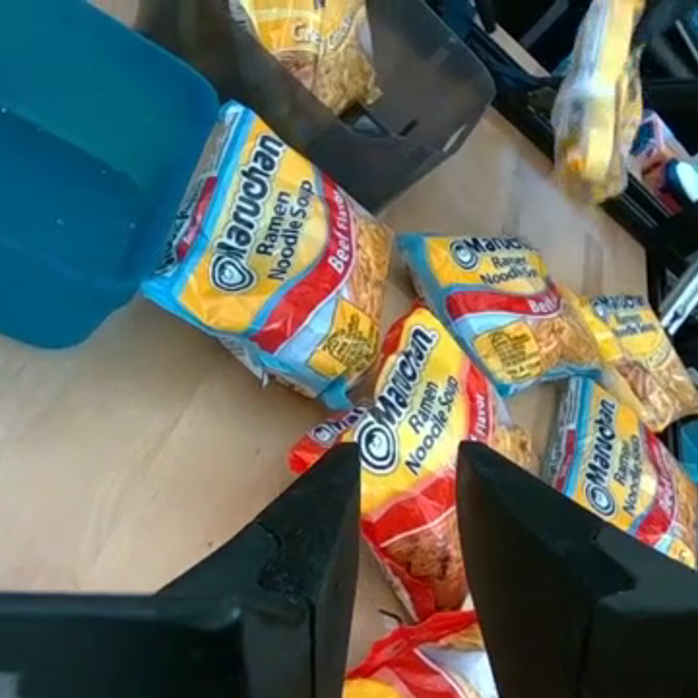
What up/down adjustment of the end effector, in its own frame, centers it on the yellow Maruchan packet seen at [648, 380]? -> down by 4.5in
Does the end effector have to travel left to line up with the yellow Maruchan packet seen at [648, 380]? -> no
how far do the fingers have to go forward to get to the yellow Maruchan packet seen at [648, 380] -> 12.5in
